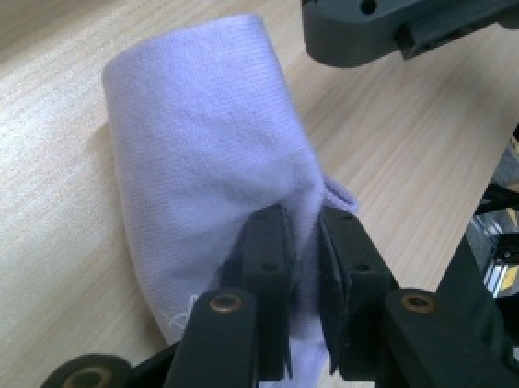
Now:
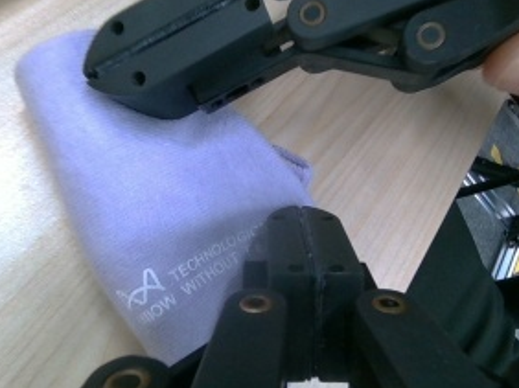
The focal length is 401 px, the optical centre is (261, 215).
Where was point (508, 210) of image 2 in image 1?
[496, 228]
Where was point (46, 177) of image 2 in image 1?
[102, 191]
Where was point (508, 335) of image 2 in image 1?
[508, 352]
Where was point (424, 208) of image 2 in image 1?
[443, 230]
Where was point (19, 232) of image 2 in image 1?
[76, 245]
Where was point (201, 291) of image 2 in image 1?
hidden
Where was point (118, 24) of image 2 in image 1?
moved
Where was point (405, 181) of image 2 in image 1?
[427, 203]
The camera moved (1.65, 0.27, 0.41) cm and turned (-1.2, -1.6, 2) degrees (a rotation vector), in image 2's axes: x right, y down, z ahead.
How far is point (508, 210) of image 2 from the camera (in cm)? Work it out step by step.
In image 1: (496, 228)
Lens distortion: small
With the camera's turn undone = (496, 228) rotated by (1.2, 1.6, -2) degrees = (511, 211)
Shift in x = 511 - 508 = 3 px, too small to triangulate
Estimated depth ~ 135.5 cm
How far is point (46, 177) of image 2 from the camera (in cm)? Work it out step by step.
In image 1: (102, 191)
Lens distortion: small
With the camera's turn undone = (102, 191) rotated by (1.2, 1.6, -2) degrees = (114, 188)
Shift in x = 114 - 46 = 68 px
Pixels from centre = 114 - 261 = -147 px
Depth = (focal length * move right - pixels from centre * move ahead) / shift = (401 * 1.65 - (-147) * 0.41) / 68 = (661.65 - (-60.27)) / 68 = 721.92 / 68 = 10.6 cm
